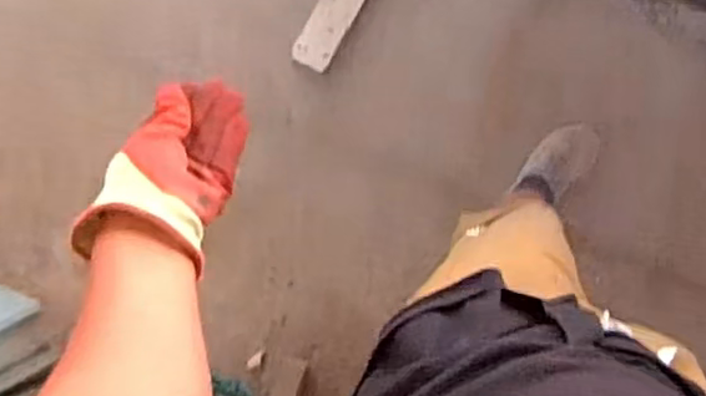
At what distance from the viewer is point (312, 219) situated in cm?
158.5

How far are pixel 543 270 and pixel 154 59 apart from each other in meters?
1.146

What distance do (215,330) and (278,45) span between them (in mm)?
599

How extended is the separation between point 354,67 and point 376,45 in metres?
0.066

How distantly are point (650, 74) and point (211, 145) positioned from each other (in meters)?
1.126

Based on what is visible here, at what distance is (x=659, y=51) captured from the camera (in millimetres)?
1482

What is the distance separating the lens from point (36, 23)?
5.802 feet

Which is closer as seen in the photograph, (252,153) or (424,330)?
(424,330)

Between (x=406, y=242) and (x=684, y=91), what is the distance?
68.9 cm

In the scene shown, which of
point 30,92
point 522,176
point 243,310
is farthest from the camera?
point 30,92

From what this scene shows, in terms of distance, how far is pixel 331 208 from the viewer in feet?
5.187

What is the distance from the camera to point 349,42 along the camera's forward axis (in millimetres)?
1570

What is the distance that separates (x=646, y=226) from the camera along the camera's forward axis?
5.273ft

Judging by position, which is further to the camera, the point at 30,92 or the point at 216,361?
the point at 30,92

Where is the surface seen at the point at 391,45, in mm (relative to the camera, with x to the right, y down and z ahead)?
(84, -319, 1537)

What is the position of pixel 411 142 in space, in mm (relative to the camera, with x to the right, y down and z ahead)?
(126, -117, 1545)

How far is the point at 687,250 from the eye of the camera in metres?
1.577

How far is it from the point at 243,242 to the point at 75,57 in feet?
1.809

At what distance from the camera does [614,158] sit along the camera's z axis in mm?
1638

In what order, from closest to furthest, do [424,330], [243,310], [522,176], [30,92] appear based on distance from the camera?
1. [424,330]
2. [522,176]
3. [243,310]
4. [30,92]

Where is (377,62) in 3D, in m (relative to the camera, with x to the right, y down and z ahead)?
(0.056, -0.284, 1.550)

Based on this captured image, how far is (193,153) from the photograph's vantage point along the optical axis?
29.43 inches
